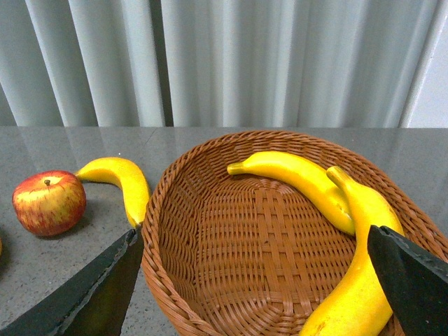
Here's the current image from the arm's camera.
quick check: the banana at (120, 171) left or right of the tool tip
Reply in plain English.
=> The banana at (120, 171) is positioned to the gripper's left.
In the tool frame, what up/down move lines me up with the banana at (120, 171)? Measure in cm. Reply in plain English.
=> For the arm to point straight at the banana at (120, 171), its up/down shift in the gripper frame is 12.6 cm down.
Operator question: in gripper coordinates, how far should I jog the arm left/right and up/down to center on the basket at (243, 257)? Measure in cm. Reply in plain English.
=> The in-plane displacement from the gripper axis to the basket at (243, 257) amounts to 1.1 cm right and 14.6 cm down.
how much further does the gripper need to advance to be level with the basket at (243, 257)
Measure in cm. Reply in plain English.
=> Along the tool axis, the basket at (243, 257) sits beyond the tool tip by 12.5 cm.
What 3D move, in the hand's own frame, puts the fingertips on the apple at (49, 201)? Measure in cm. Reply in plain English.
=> The hand-frame displacement from the fingertips to the apple at (49, 201) is 20.0 cm left, 11.0 cm down and 16.9 cm forward.
